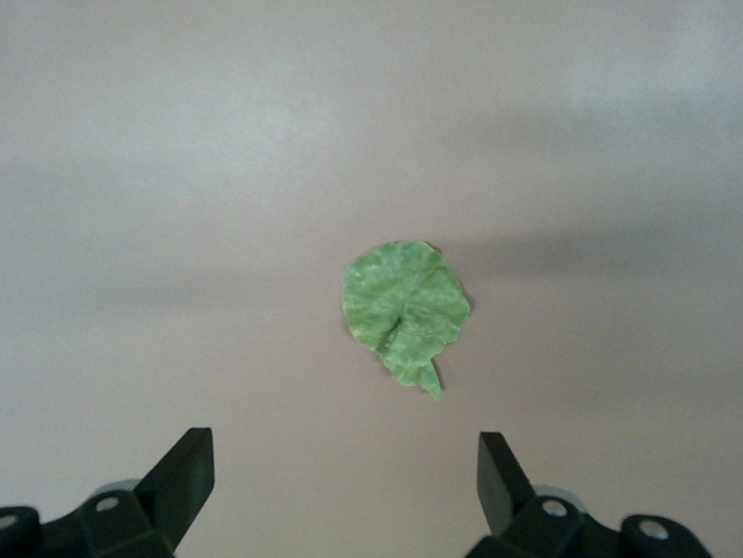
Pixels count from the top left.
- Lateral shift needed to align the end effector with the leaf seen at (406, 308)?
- About 3.8 cm to the right, I think.
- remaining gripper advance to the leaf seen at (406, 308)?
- Roughly 23.1 cm.
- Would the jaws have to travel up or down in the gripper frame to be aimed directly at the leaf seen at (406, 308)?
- The gripper should go up.
